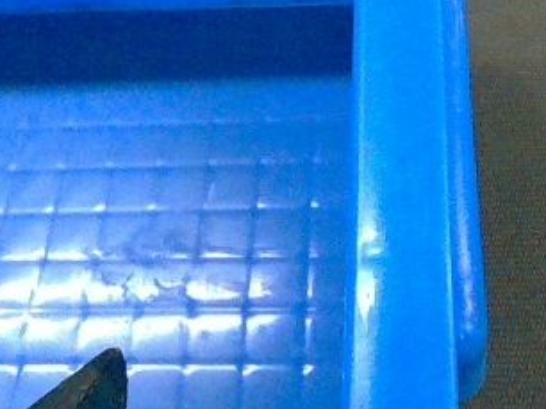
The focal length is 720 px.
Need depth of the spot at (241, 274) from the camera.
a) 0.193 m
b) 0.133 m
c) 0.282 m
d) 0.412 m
c
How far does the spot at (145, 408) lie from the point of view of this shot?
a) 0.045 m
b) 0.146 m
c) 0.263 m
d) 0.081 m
c
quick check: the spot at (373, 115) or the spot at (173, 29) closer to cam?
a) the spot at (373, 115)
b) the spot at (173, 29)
a
